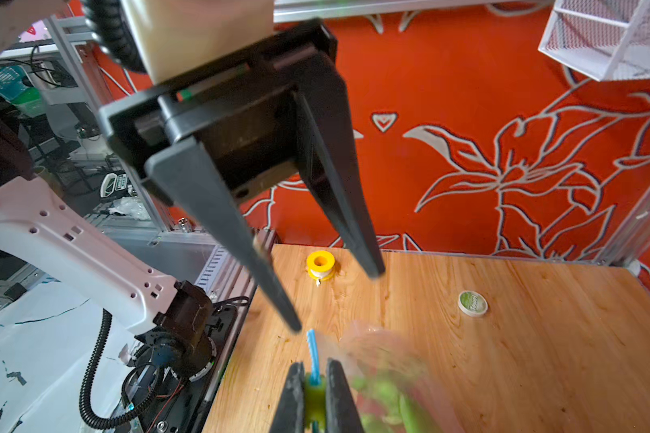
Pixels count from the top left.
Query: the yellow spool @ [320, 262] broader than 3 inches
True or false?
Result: false
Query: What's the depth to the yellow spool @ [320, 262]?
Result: 23 inches
